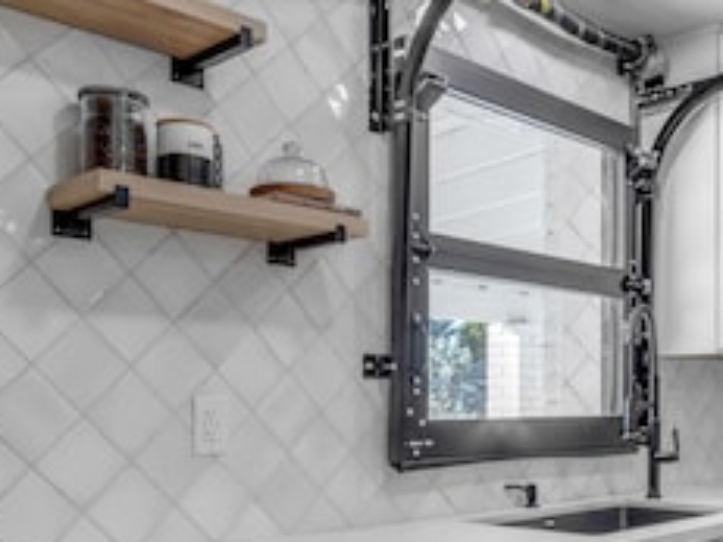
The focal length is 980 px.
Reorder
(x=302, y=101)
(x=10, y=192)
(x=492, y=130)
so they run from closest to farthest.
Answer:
(x=10, y=192) < (x=302, y=101) < (x=492, y=130)

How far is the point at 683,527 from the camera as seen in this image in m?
2.20

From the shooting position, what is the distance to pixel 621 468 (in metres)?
3.03

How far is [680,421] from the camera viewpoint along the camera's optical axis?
333 cm

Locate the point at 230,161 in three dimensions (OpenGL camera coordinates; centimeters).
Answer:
(-26, 22, -222)

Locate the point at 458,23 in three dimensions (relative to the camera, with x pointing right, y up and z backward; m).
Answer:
(0.27, 0.64, -2.74)

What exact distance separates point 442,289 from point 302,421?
0.59m

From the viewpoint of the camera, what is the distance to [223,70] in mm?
2244

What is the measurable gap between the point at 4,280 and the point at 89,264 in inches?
6.2

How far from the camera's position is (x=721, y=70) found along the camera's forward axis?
320cm

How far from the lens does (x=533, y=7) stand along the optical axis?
9.26 ft

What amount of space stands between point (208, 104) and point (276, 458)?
76cm

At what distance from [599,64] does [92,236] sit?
1851 millimetres

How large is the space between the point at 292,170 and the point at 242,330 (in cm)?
36

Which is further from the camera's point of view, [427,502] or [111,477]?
[427,502]

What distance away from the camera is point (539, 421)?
2788mm

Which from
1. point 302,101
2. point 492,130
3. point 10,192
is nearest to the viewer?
point 10,192

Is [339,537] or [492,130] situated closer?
[339,537]

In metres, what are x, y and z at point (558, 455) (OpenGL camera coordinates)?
(0.59, -0.55, -2.83)

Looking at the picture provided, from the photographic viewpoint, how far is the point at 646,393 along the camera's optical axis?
3.01m

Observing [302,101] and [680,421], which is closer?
[302,101]

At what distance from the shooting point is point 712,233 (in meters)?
3.13

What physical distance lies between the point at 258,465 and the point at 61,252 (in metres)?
0.59
